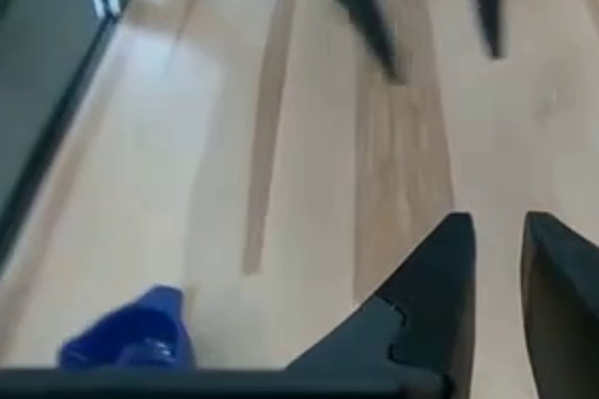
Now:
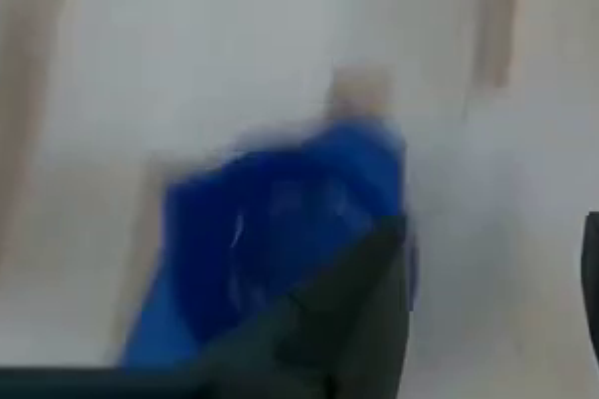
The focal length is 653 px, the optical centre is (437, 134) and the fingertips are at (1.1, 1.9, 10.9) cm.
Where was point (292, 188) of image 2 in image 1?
[131, 337]
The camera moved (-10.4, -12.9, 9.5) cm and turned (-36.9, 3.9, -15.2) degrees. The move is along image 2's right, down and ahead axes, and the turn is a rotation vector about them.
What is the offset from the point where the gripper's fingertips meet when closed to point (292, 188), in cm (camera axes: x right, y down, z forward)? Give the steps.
Match in image 1: (131, 337)
Lens distortion: small
With the camera's turn undone = (131, 337) rotated by (36.9, -3.9, 15.2) degrees = (69, -201)
Shift in y = -201 - 188 = -389 px
Pixels from centre = -201 - 134 = -335 px
Depth = (focal length * move down - pixels from centre * move ahead) / shift = (653 * (-12.9) - (-335) * 9.5) / (-389) = (-8423.7 - (-3182.5)) / (-389) = -5241.2 / (-389) = 13.5 cm
Right of the camera = (x - centre x) * depth / focal length = (292 - 437) * 13.5 / 653 = -3.0 cm
Down from the camera = (y - centre y) * depth / focal length = (188 - 134) * 13.5 / 653 = 1.1 cm
Offset = (right, down, depth) - fingertips = (-3.0, 1.1, 13.5) - (1.1, 1.9, 10.9) = (-4.1, -0.8, 2.6) cm
Between the fingers? no
